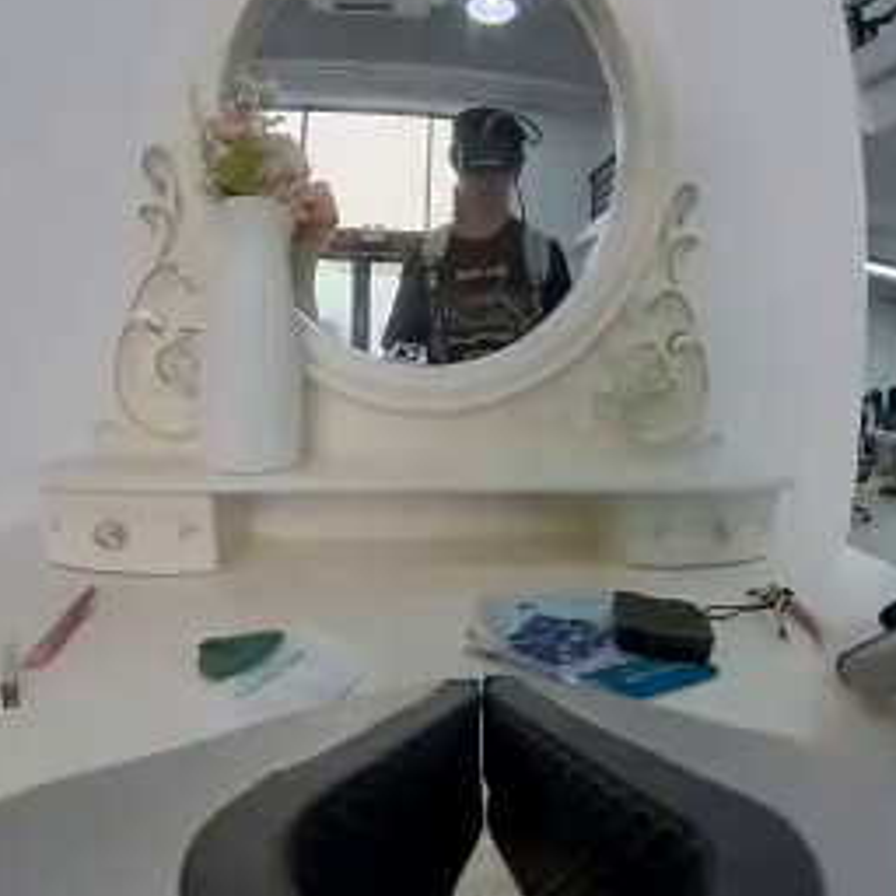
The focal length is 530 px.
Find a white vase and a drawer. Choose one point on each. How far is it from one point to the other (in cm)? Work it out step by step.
White vase: at (250, 358), depth ≈ 42.8 cm
Drawer: at (92, 533), depth ≈ 39.4 cm
Gap in the image plane ≈ 20.5 cm
Depth gap = 42.8 - 39.4 = 3.4 cm
Straight-line distance = sqrt(gap in the image plane^2 + depth gap^2) = sqrt(20.5^2 + 3.4^2) = 20.8 cm
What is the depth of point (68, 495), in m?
0.391
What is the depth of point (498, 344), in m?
0.576
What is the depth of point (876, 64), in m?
2.053
